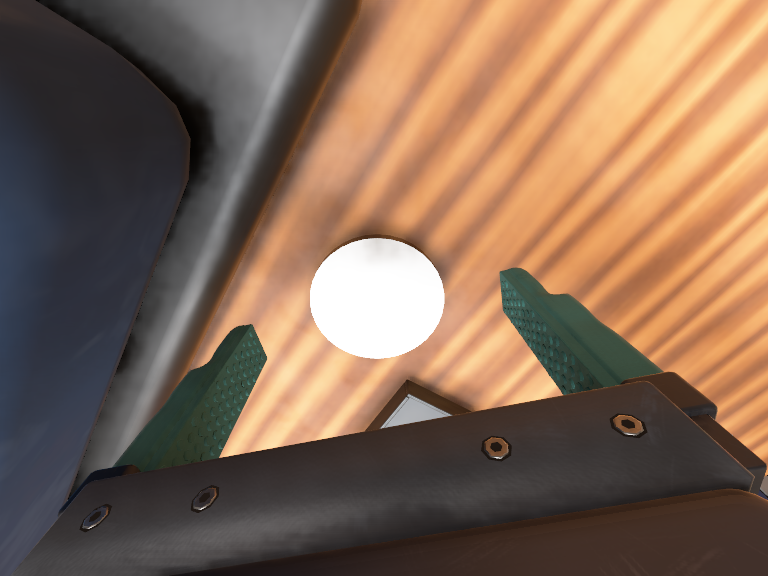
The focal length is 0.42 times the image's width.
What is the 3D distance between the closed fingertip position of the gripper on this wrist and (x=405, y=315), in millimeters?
56

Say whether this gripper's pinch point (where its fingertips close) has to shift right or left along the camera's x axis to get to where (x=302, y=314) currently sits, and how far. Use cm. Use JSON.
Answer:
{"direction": "left", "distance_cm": 4.8}

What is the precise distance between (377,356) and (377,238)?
0.08 m

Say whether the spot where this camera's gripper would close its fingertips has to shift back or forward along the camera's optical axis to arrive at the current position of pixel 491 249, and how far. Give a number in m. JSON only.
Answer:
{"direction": "forward", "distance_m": 0.045}

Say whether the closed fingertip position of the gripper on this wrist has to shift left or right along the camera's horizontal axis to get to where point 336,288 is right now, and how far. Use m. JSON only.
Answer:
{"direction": "left", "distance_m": 0.025}

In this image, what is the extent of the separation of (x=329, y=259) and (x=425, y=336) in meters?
0.08

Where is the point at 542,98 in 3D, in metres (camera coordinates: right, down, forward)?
(0.078, -0.093, 0.165)

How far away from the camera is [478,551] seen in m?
0.04

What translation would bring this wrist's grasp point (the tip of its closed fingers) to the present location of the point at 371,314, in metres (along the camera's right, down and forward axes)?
(-0.005, 0.003, 0.052)

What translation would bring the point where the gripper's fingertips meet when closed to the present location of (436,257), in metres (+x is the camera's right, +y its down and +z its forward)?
(0.034, -0.031, 0.046)

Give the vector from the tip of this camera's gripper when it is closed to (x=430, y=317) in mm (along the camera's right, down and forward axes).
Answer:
(31, 5, 54)

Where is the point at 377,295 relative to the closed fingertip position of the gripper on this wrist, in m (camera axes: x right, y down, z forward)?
(-0.001, -0.009, 0.047)

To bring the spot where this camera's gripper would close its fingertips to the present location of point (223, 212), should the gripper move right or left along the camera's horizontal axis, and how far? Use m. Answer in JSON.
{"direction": "left", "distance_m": 0.069}

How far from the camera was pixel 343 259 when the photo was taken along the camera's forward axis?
19.0 cm

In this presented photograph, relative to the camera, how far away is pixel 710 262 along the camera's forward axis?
20.3 centimetres

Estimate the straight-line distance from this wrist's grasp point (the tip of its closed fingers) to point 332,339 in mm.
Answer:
69

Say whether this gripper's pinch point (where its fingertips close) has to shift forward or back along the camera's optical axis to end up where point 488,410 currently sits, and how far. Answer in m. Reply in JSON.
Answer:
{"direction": "back", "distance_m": 0.090}

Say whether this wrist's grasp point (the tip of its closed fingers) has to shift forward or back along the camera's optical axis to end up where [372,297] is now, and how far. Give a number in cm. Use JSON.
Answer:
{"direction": "forward", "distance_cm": 4.8}

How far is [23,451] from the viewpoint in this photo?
11.3 centimetres

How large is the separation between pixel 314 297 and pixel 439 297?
7.4 cm
